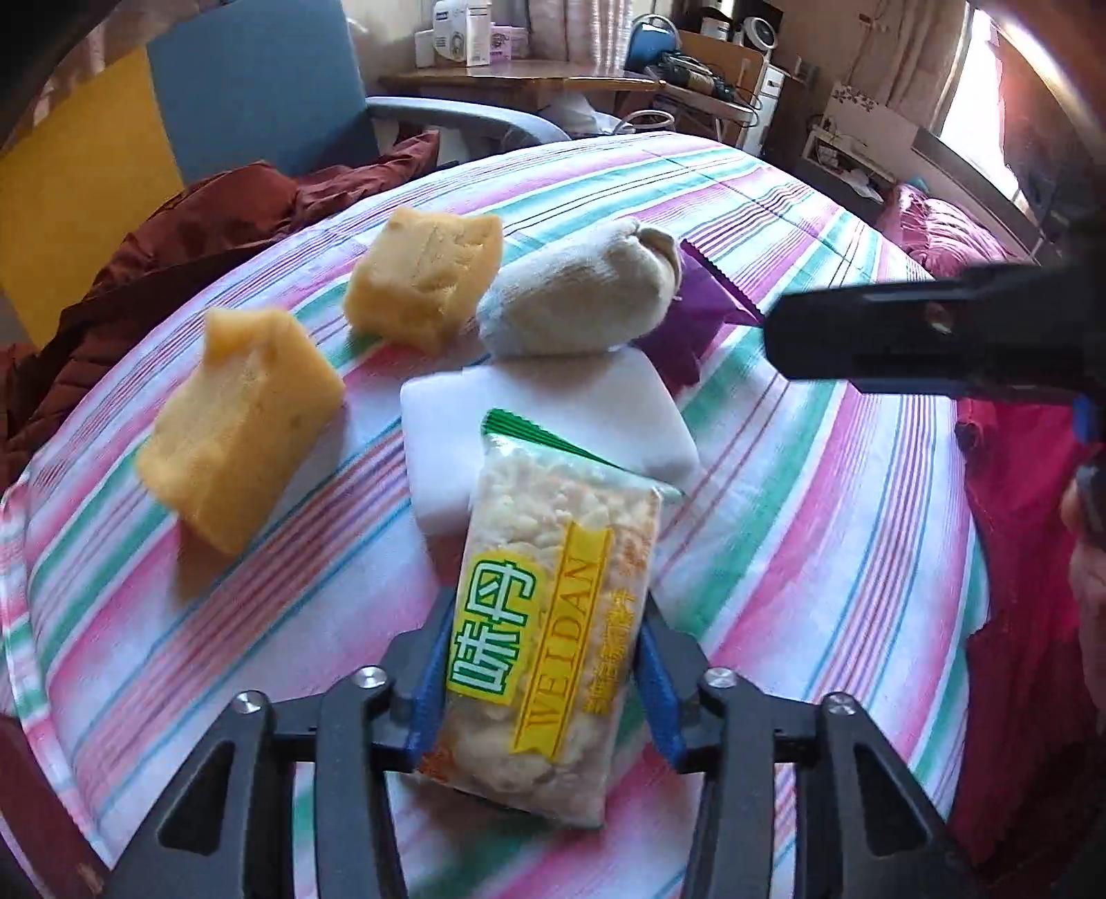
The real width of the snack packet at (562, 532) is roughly 4.3 cm.
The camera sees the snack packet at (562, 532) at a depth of 10.3 cm.
